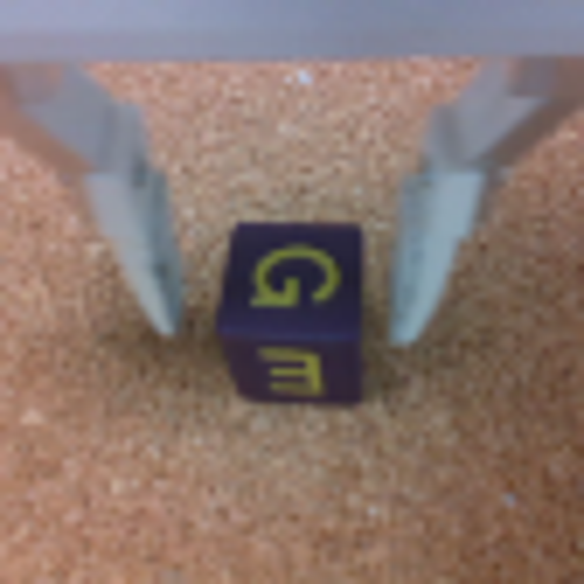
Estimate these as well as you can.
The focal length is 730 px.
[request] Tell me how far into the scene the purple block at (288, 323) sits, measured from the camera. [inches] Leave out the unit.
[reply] 6.5
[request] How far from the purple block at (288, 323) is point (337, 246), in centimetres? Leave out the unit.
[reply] 2.4
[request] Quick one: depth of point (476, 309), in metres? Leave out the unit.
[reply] 0.204
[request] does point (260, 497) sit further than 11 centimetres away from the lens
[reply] yep
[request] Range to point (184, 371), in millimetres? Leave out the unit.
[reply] 201
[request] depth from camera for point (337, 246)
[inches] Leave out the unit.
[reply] 6.9
